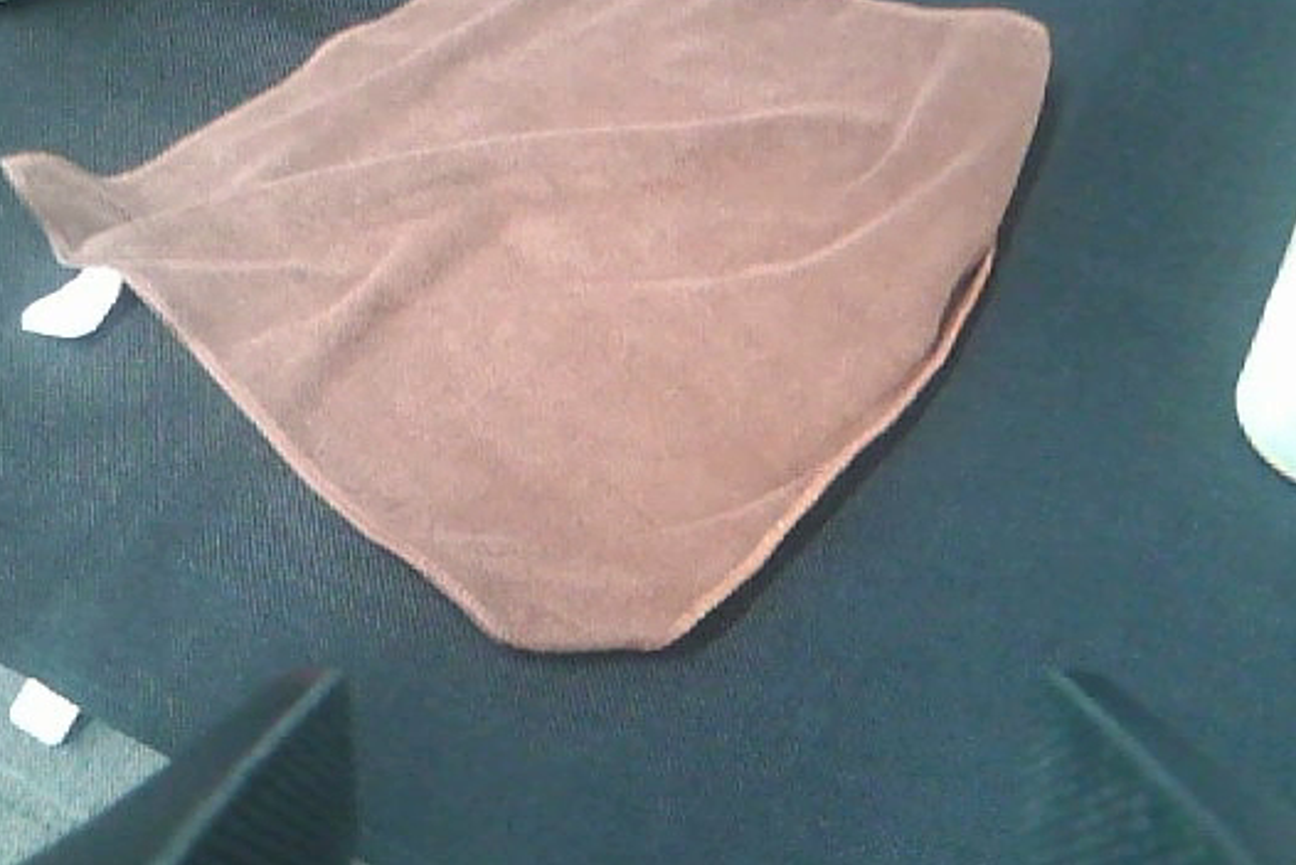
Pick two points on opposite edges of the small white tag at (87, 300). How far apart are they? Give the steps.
Real size ≈ 3.4 cm
Endpoints: (40, 331), (122, 278)
Size in the image = √((122 - 40)² + (331 - 278)²) = 98 px
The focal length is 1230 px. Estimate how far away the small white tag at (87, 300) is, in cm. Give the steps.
Depth = focal length · real size / size in the image = 1230 · 3.4 / 98 = 42.7 cm
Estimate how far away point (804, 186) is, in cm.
48.2
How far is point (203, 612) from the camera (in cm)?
38.1
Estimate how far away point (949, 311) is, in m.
0.45
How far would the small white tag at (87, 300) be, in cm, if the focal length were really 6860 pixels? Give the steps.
Depth = focal length · real size / size in the image = 6860 · 3.4 / 98 = 238.0 cm
